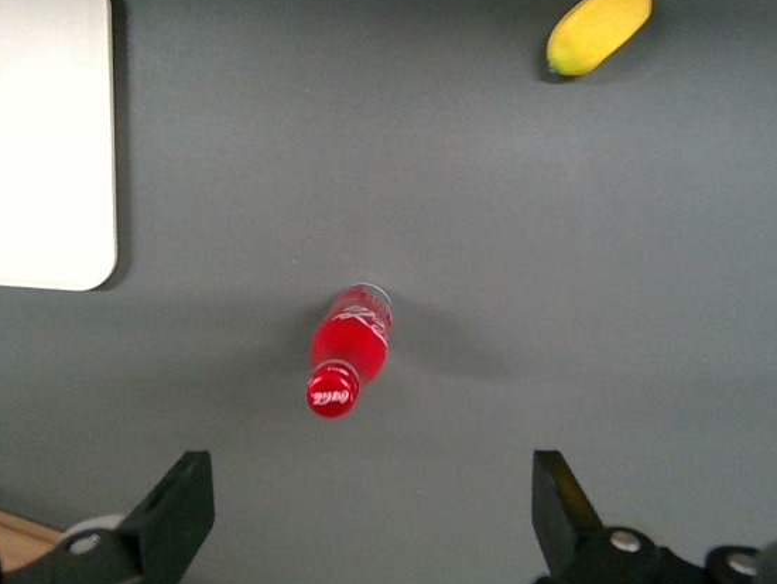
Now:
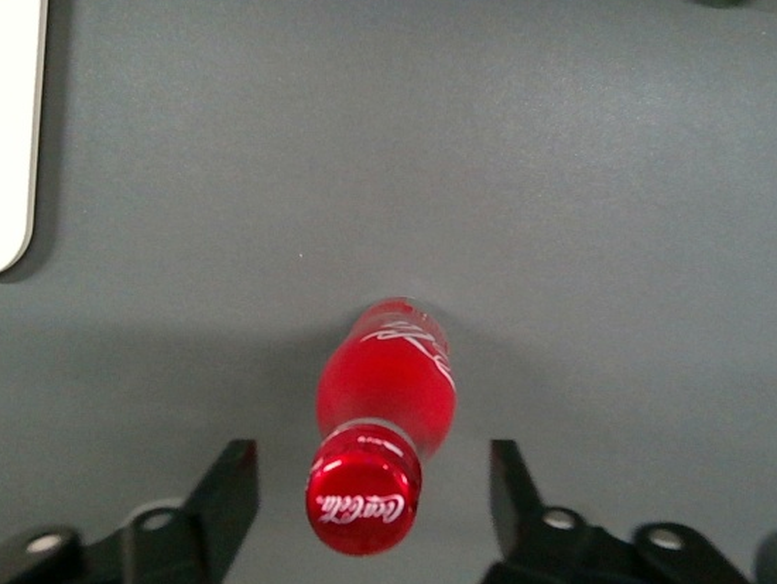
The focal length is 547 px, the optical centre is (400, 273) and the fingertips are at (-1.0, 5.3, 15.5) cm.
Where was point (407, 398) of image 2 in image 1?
[355, 350]
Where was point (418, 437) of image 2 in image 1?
[360, 370]
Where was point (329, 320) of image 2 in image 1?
[316, 301]
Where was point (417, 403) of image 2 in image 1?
[361, 353]
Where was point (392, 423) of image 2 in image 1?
[344, 363]
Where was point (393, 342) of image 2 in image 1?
[348, 320]
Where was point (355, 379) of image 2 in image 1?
[328, 342]
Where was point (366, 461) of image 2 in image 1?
[330, 379]
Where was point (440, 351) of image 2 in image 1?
[378, 322]
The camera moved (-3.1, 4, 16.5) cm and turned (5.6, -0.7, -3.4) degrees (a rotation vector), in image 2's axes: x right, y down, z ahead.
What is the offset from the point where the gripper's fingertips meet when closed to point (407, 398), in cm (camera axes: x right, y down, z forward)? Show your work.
Match in image 1: (355, 350)
Lens distortion: small
With the camera's turn undone = (355, 350) rotated by (-5.6, 0.7, 3.4) degrees = (355, 403)
Parallax in x = 355 - 407 = -52 px
Pixels from centre = 355 - 400 = -45 px
Depth = (focal length * move right - pixels from centre * move ahead) / parallax = (547 * (-3.1) - (-45) * 16.5) / (-52) = (-1695.7 - (-742.5)) / (-52) = -953.2 / (-52) = 18.3 cm
Right of the camera = (x - centre x) * depth / focal length = (407 - 400) * 18.3 / 547 = 0.2 cm
Down from the camera = (y - centre y) * depth / focal length = (398 - 273) * 18.3 / 547 = 4.2 cm
Offset = (right, down, depth) - fingertips = (0.2, 4.2, 18.3) - (-1.0, 5.3, 15.5) = (1.2, -1.1, 2.8) cm
Between the fingers? no
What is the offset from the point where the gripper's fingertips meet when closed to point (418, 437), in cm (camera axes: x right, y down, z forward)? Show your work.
Match in image 1: (360, 370)
Lens distortion: small
With the camera's turn undone = (360, 370) rotated by (-5.6, 0.7, 3.4) degrees = (358, 424)
Parallax in x = 358 - 418 = -60 px
Pixels from centre = 358 - 400 = -42 px
Depth = (focal length * move right - pixels from centre * move ahead) / parallax = (547 * (-3.1) - (-42) * 16.5) / (-60) = (-1695.7 - (-693)) / (-60) = -1002.7 / (-60) = 16.7 cm
Right of the camera = (x - centre x) * depth / focal length = (418 - 400) * 16.7 / 547 = 0.5 cm
Down from the camera = (y - centre y) * depth / focal length = (437 - 273) * 16.7 / 547 = 5.0 cm
Offset = (right, down, depth) - fingertips = (0.5, 5.0, 16.7) - (-1.0, 5.3, 15.5) = (1.5, -0.3, 1.2) cm
Between the fingers? maybe
